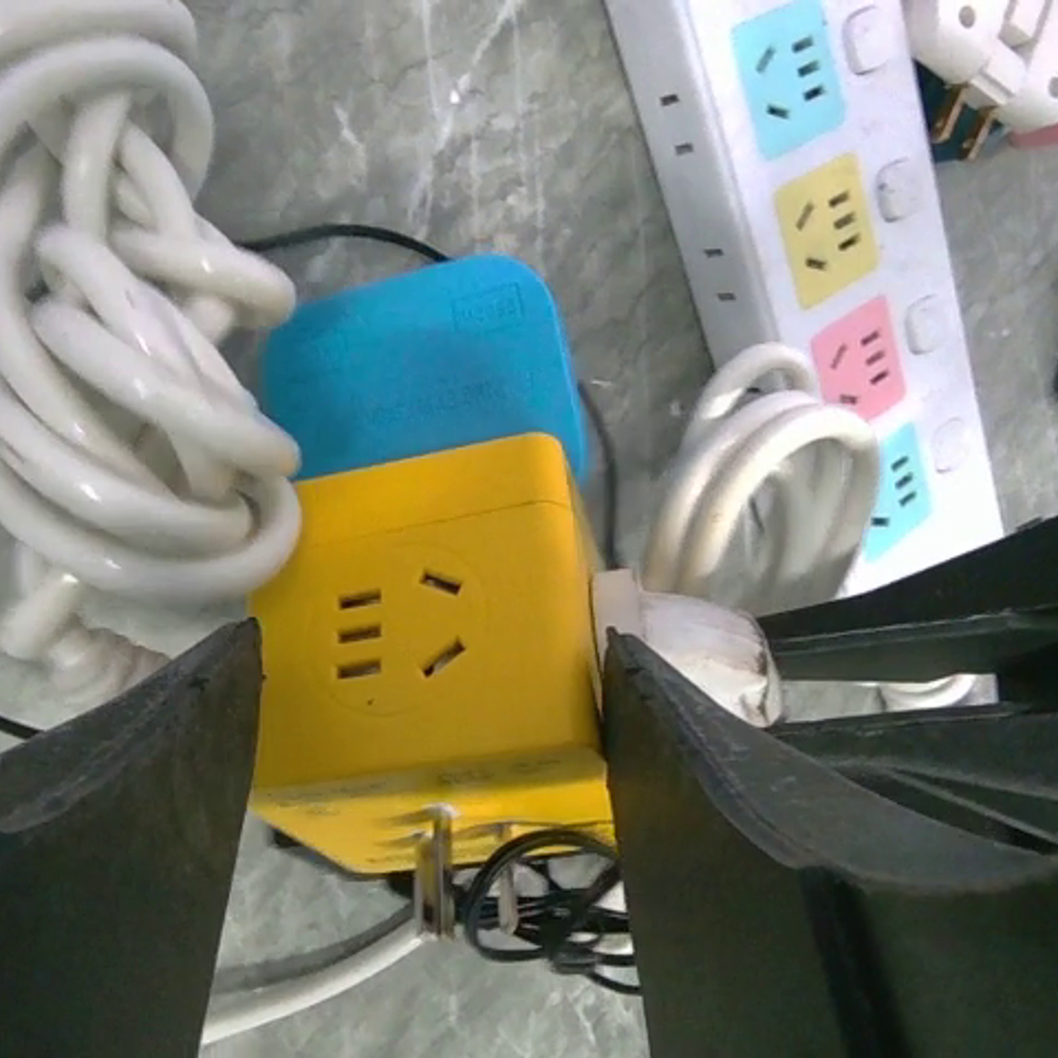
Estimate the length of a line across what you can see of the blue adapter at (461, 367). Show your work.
Actual size: about 6.4 cm
Edge pixels: (259, 361), (574, 371)
Apparent size = sqrt((574 - 259)^2 + (371 - 361)^2) = 315 px
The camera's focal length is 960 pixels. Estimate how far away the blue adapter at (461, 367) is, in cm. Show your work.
Depth = focal length * actual size / apparent size = 960 * 6.4 / 315 = 19.5 cm
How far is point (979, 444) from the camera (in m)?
0.313
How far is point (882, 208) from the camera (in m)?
0.272
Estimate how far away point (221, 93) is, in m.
0.211
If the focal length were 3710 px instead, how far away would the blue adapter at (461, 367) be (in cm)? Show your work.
Depth = focal length * actual size / apparent size = 3710 * 6.4 / 315 = 75.4 cm
